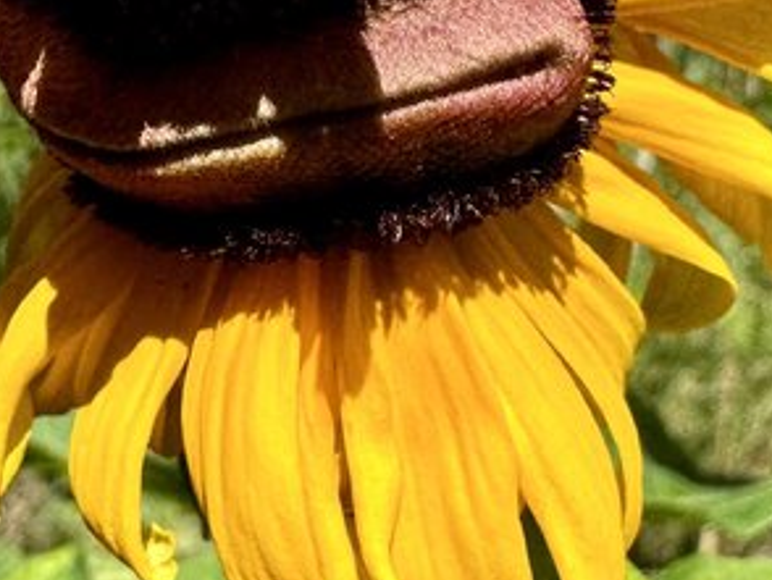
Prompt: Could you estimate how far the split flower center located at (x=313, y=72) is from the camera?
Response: 0.178 meters

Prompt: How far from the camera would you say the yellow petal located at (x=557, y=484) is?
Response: 0.186 meters

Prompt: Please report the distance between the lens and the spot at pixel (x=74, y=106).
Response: 0.181 meters

